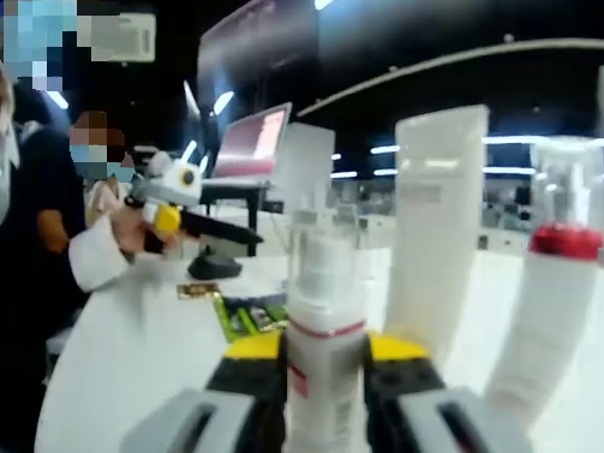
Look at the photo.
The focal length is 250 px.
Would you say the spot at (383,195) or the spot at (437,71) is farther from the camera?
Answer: spot at (383,195)
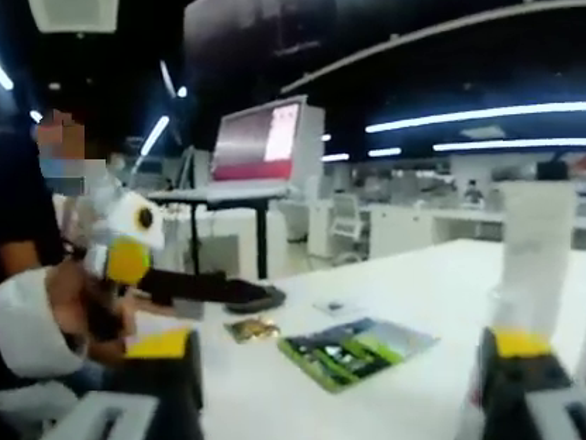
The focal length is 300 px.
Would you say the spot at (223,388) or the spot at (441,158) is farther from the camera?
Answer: spot at (441,158)
